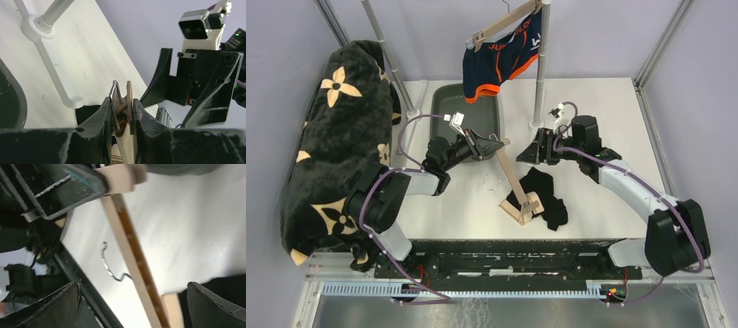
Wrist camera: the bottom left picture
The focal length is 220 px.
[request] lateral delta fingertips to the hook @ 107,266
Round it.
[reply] Left: 5 cm.
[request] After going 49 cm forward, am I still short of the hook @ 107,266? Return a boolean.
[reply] False
